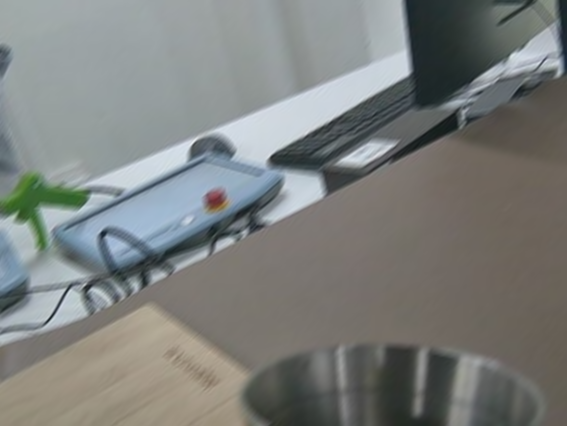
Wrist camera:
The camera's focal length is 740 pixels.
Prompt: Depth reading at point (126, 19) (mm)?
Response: 2648

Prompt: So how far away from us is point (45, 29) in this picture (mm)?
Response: 2506

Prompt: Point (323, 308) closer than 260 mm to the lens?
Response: no

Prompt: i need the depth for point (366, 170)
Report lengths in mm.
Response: 942

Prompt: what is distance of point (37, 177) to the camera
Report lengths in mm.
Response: 1091

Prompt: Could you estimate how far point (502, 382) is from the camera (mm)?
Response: 122

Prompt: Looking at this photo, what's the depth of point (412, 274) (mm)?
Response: 616

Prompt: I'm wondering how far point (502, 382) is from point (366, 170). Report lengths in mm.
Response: 827

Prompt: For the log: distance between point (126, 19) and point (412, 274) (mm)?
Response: 2250

